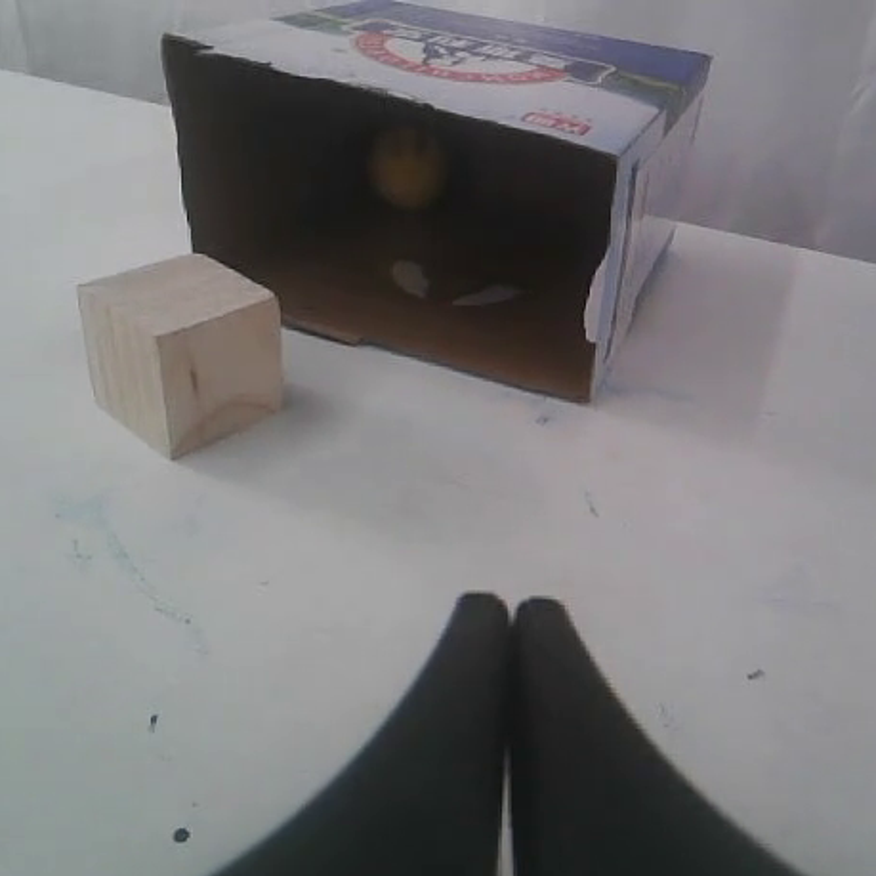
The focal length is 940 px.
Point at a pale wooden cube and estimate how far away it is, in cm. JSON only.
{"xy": [180, 333], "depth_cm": 38.7}
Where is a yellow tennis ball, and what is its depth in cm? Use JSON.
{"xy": [409, 157], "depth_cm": 61.9}
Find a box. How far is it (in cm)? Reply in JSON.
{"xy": [510, 281], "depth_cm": 59.3}
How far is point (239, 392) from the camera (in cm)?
42.6
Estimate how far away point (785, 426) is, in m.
0.486
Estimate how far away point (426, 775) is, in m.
0.076
